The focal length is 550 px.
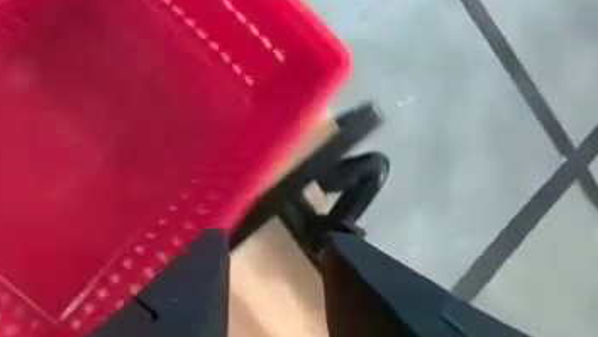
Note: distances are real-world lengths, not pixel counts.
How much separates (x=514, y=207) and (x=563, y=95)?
0.476m

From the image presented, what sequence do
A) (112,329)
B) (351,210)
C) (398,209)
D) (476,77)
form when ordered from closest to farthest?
(112,329), (351,210), (398,209), (476,77)

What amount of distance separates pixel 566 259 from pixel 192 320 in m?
2.003

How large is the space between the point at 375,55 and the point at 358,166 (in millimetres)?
1239

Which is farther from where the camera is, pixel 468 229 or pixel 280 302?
pixel 468 229

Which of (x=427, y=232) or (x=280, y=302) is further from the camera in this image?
(x=427, y=232)

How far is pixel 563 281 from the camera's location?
1.836 m

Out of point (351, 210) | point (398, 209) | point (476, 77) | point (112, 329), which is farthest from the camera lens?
point (476, 77)

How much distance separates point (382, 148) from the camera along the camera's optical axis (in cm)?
157.5

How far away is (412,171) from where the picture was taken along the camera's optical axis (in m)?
1.615

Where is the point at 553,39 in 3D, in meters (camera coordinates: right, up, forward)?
(0.864, 0.445, 1.998)

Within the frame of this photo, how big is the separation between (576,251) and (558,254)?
88 mm

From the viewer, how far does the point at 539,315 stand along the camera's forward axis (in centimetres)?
176.4

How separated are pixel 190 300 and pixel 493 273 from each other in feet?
5.754

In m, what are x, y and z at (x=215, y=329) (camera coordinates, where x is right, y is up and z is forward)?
(-0.012, -0.023, 0.077)

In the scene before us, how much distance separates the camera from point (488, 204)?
1736 mm

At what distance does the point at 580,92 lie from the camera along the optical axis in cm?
202.2

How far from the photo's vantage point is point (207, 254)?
9.0 cm

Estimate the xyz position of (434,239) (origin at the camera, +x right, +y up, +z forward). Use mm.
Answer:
(375, -200, 1614)

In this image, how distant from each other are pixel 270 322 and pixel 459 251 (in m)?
1.334

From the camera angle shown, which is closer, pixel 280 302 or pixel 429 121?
pixel 280 302

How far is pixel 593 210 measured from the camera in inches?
77.11

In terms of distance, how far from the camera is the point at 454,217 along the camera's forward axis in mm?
1664
